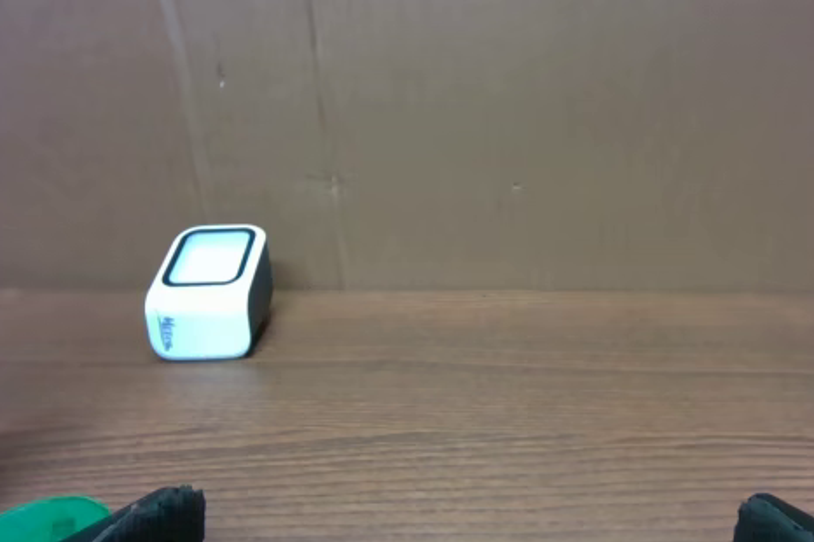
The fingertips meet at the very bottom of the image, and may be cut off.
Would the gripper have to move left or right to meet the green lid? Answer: left
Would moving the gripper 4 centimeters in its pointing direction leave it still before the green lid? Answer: yes
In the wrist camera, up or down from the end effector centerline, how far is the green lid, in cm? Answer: 10.1 centimeters down
